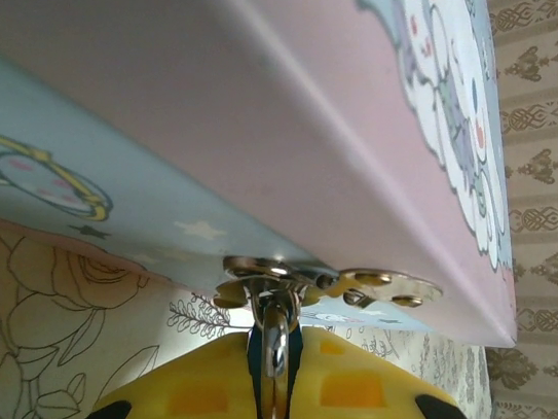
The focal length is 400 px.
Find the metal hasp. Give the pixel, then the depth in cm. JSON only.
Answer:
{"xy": [332, 283], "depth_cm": 7.7}

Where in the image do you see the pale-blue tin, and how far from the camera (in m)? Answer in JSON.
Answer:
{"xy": [270, 111], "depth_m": 0.035}

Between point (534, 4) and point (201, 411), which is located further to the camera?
point (534, 4)

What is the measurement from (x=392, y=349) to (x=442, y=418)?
20.1 cm

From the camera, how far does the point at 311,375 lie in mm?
71

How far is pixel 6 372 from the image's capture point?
71mm

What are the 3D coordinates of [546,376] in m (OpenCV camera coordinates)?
(0.367, 0.229, 0.561)

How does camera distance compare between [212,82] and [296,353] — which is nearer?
[212,82]

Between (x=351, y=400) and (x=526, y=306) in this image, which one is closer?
(x=351, y=400)

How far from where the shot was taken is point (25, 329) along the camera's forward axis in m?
0.075

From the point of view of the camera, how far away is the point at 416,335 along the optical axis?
29.4 cm

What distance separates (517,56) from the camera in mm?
560

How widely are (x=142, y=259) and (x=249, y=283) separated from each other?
0.023 meters

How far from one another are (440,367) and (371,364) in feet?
1.022

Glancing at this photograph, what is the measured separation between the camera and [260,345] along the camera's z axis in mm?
80

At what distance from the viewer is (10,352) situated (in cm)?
7.2

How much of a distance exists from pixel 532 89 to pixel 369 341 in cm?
50.6

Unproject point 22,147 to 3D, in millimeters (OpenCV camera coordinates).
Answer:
(-29, -7, 43)

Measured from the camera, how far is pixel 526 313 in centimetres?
56.8

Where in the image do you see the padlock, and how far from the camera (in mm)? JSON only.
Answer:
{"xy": [276, 354], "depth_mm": 73}
